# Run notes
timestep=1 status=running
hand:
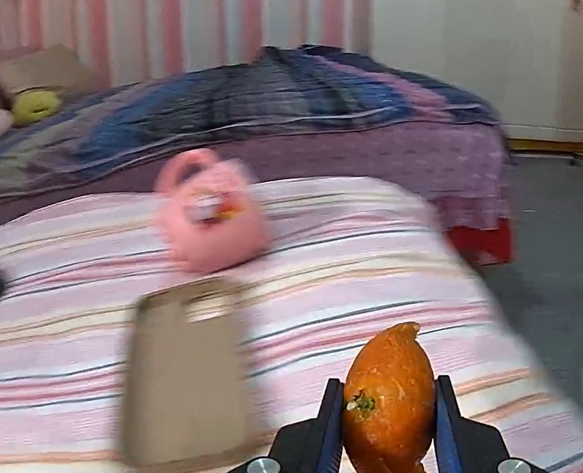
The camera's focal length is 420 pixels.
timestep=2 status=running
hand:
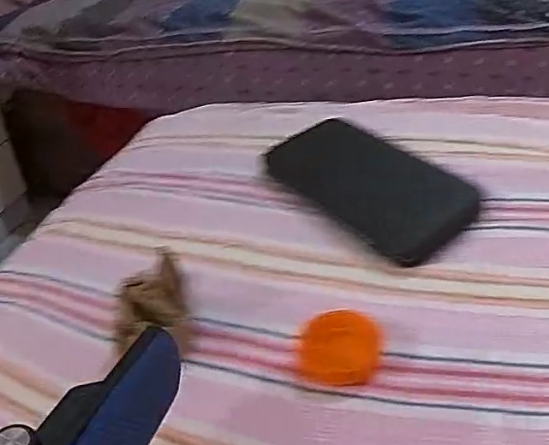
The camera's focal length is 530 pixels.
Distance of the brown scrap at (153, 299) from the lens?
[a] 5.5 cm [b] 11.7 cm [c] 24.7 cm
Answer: c
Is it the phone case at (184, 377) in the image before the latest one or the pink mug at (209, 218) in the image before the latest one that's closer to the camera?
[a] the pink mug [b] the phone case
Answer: b
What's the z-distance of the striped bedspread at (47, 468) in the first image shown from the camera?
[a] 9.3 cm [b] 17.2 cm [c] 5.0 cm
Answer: b
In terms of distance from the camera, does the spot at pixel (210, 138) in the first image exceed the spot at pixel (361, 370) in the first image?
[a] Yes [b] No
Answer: a
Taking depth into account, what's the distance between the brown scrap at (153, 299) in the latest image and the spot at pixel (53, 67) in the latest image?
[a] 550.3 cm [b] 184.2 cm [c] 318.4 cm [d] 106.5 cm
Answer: d
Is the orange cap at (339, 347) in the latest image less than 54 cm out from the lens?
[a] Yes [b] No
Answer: a
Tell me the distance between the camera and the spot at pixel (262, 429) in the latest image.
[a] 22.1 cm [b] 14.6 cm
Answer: a
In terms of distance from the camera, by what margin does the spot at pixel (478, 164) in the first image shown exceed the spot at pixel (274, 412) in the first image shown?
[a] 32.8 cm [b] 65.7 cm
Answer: b
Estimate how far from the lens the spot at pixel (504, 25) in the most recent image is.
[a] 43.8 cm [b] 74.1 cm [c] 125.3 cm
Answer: b
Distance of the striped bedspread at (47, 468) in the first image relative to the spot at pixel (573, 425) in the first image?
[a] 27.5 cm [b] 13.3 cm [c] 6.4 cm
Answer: a
